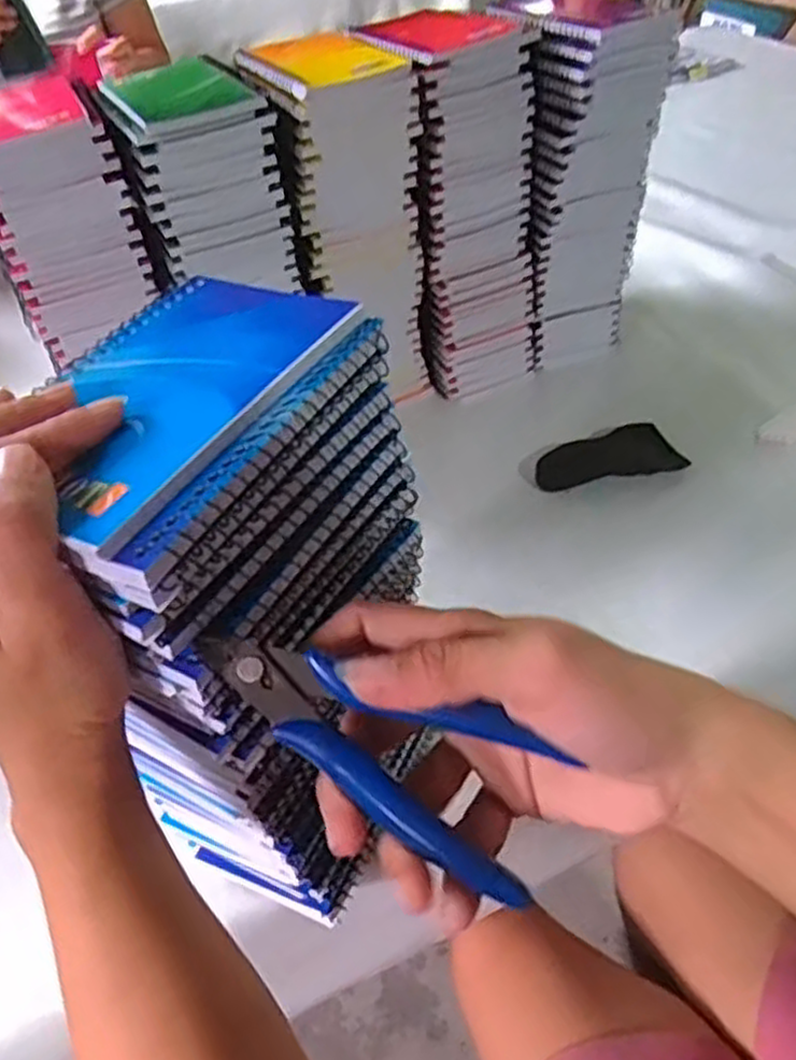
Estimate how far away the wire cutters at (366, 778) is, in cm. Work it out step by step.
Edge pixels: (200, 644), (531, 903)
True size ~ 12.6 cm
Apparent size = sqrt((531 - 200)**2 + (903 - 644)**2) = 420 px
Focal length ~ 780 px
Distance = focal length * true size / apparent size = 780 * 12.6 / 420 = 23.4 cm
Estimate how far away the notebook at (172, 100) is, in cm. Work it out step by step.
Edge pixels: (98, 89), (266, 107)
True size ~ 11.3 cm
Apparent size = sqrt((266 - 98)**2 + (107 - 89)**2) = 169 px
Distance = focal length * true size / apparent size = 780 * 11.3 / 169 = 52.2 cm
